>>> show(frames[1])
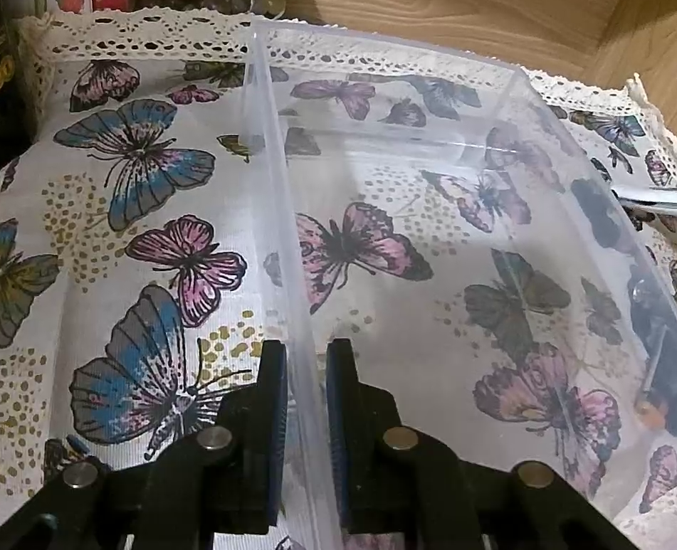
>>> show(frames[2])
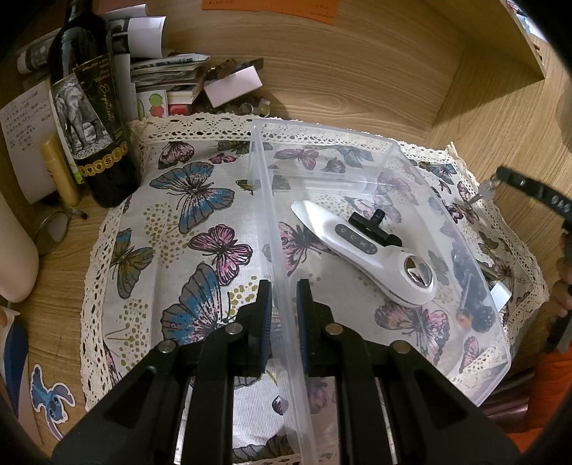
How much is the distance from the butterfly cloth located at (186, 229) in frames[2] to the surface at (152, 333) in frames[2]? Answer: Roughly 9.6cm
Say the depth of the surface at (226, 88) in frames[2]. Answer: Roughly 23.1cm
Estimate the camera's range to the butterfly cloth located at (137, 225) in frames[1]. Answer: Roughly 18.8cm
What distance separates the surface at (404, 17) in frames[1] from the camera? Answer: Roughly 37.1cm
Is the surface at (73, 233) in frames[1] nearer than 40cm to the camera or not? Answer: Yes
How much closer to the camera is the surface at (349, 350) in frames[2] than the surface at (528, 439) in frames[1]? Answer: 11.0cm
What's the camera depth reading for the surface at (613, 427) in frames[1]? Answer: Roughly 18.2cm
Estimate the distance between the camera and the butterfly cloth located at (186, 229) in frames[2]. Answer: Roughly 18.1cm
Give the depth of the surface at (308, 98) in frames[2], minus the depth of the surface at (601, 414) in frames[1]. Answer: 14.8cm
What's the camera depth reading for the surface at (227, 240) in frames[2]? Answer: Roughly 18.3cm
